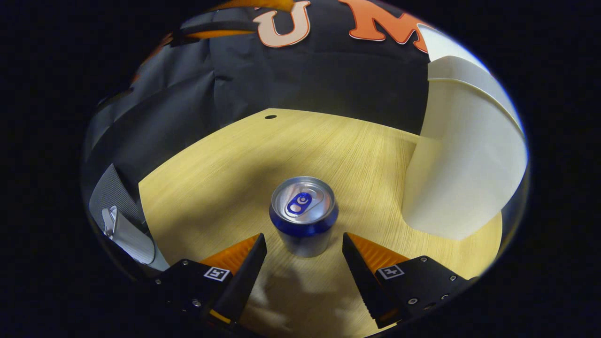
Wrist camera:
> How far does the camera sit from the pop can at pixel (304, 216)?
104 millimetres
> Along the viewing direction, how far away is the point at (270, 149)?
369 millimetres
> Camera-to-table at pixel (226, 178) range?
292 millimetres
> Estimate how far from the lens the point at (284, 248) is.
176 millimetres
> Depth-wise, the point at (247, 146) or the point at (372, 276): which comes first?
the point at (372, 276)
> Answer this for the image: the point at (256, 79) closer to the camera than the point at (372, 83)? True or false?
false
